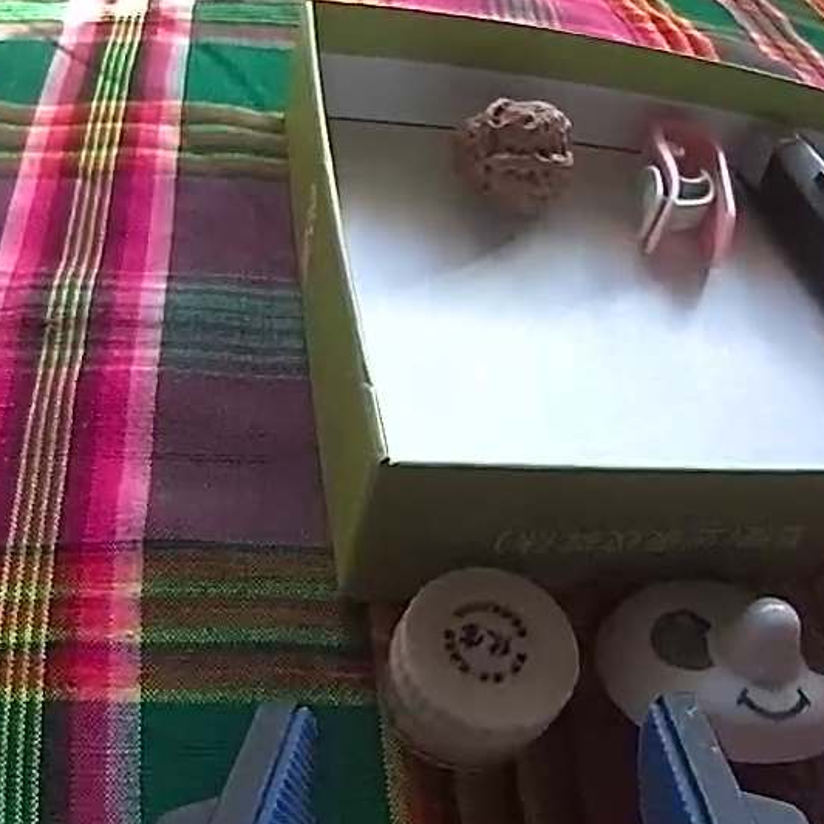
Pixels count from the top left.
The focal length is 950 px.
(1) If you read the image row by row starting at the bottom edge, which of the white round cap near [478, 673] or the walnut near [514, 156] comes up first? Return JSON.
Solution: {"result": "the white round cap"}
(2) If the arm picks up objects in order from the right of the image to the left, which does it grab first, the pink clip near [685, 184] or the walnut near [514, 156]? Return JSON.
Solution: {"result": "the pink clip"}
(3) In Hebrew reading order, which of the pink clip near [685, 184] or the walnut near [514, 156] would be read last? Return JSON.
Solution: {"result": "the walnut"}
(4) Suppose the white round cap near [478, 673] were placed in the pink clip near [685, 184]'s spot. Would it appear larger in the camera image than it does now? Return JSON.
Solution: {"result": "no"}
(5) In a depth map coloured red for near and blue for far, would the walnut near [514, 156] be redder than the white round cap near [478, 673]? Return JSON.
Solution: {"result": "no"}
